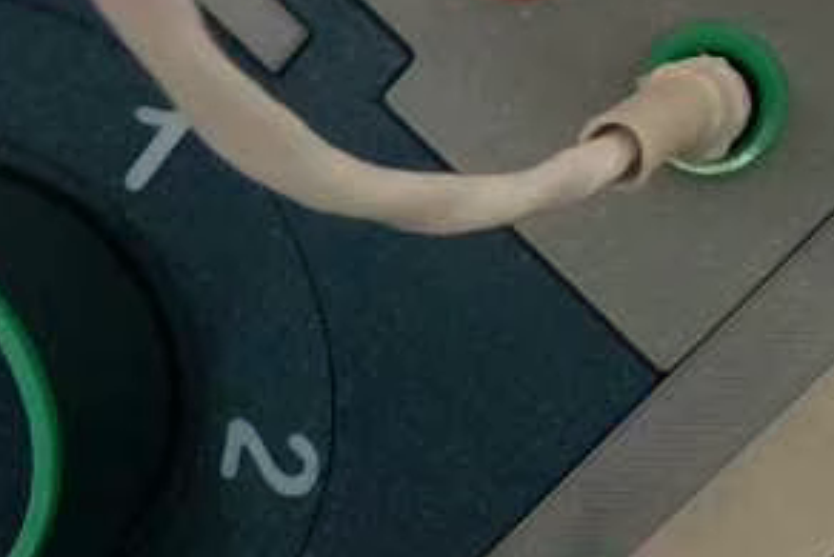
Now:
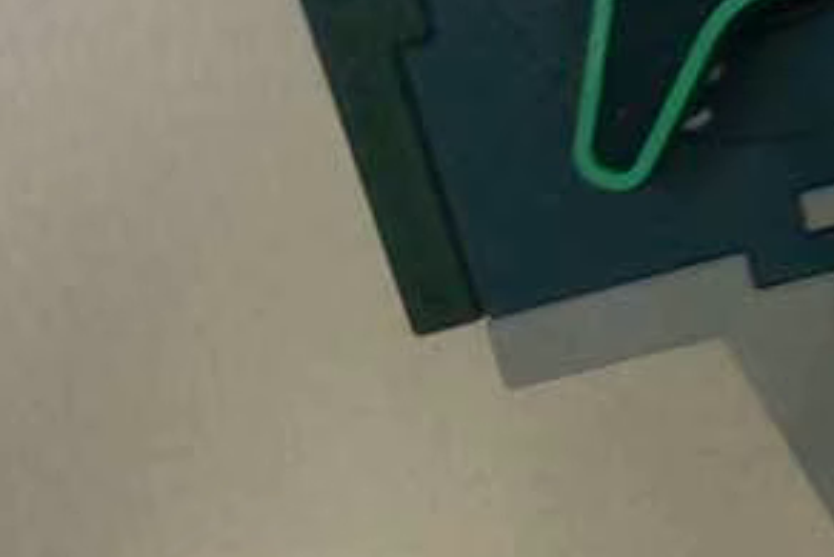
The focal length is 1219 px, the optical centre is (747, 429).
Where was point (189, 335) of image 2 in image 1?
out of view
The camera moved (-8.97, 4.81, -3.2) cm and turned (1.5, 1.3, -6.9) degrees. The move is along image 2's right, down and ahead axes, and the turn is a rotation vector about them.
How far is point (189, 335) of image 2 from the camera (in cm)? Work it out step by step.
Same point in image 1: out of view, so can't triangulate
Depth by eye ≈ 26.3 cm
